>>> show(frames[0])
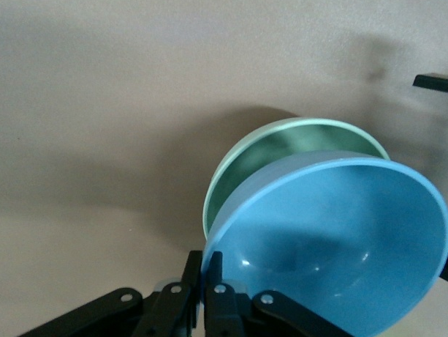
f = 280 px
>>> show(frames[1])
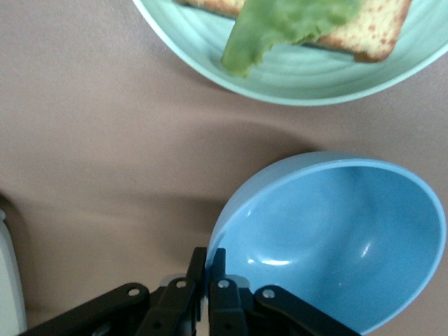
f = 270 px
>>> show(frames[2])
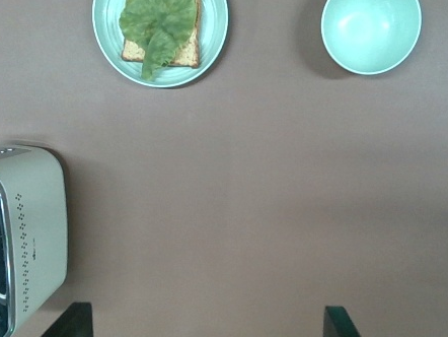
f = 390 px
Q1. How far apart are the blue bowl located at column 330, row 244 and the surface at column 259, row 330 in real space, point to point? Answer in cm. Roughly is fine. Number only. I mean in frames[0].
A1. 10

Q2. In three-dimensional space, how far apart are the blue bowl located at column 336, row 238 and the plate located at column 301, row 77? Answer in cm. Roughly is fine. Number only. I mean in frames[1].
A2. 12

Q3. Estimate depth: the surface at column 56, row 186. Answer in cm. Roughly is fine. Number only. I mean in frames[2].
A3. 61

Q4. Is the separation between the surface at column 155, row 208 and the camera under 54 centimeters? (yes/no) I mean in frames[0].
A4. Yes.

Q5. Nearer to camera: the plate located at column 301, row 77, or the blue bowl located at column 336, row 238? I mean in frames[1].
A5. plate

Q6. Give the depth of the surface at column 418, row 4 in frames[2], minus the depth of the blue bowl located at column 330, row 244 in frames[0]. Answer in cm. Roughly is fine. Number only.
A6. 33

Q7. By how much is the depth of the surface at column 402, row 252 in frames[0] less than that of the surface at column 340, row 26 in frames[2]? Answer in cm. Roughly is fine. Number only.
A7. 41

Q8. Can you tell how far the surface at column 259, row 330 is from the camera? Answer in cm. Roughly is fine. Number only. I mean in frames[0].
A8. 11

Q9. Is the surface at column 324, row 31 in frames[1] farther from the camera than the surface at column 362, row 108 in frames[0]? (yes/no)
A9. No.

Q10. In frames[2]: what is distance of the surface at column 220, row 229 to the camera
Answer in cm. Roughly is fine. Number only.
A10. 65

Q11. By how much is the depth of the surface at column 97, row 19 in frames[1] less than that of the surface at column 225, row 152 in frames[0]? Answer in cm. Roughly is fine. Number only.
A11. 7

